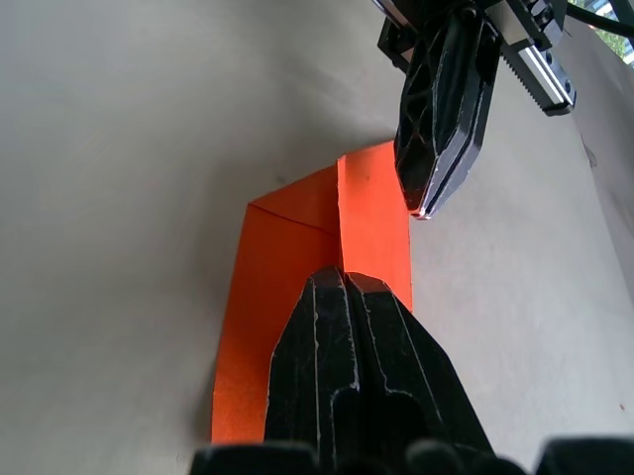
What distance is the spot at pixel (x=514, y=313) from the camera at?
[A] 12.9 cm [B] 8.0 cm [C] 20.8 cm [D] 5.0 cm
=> [C]
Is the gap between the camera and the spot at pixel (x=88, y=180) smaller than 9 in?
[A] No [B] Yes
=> [B]
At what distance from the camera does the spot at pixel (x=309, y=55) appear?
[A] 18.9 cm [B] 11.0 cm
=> [A]
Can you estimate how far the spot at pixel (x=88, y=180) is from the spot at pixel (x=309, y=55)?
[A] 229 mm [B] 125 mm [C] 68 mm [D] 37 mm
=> [B]
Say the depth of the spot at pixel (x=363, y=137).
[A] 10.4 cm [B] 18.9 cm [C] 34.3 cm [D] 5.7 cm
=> [B]
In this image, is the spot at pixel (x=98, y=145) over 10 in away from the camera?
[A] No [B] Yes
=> [A]
